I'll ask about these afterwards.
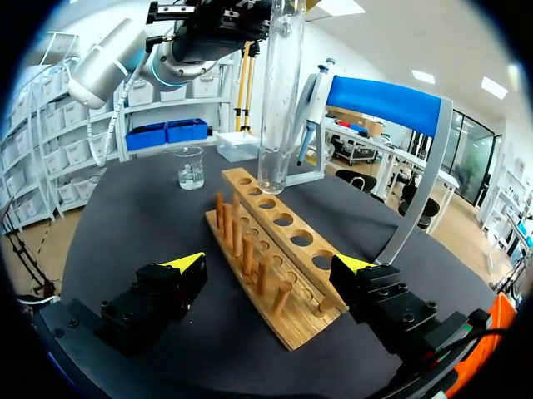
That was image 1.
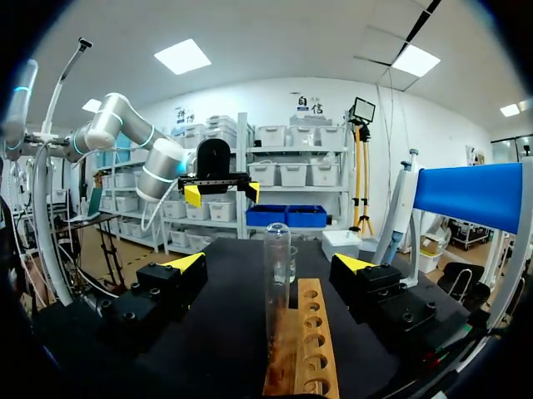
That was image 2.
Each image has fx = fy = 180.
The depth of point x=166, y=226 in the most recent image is 221.4 cm.
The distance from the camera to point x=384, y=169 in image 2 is 214.0 cm.
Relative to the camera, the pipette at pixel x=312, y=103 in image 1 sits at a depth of 28.1 cm.
